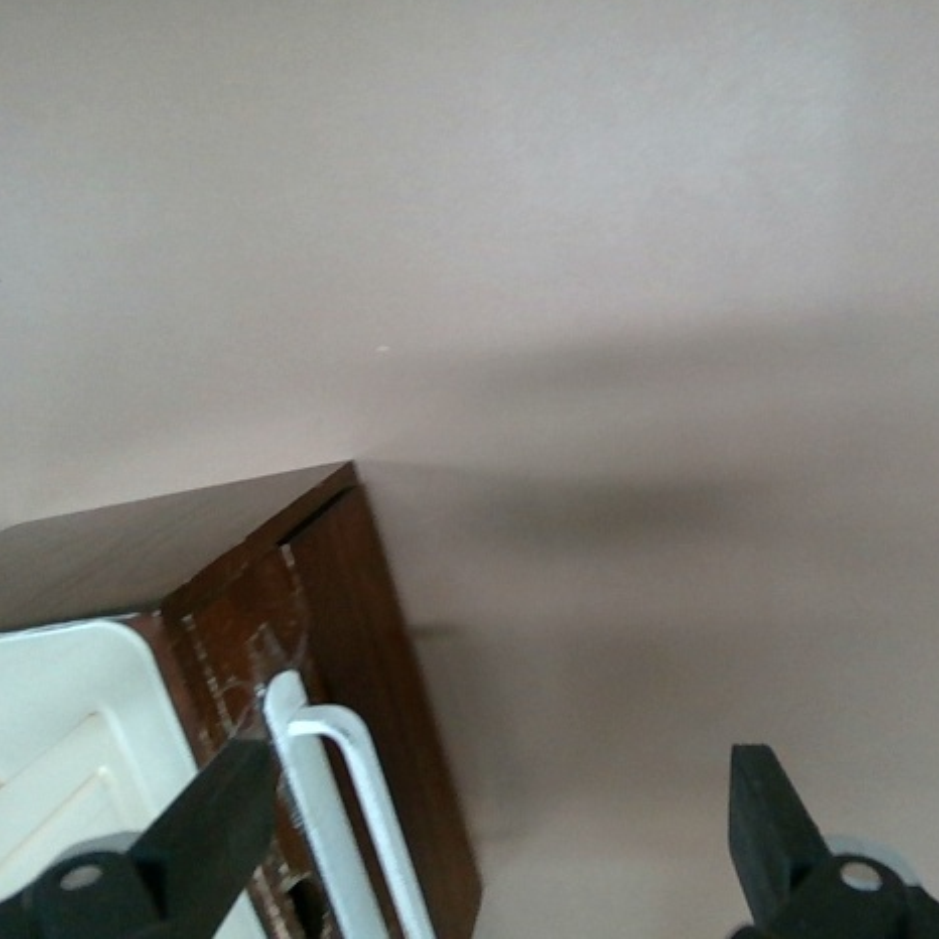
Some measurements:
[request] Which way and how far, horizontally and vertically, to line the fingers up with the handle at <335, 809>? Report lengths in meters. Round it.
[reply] left 0.09 m and down 0.15 m
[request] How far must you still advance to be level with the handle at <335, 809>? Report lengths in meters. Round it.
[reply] 0.20 m
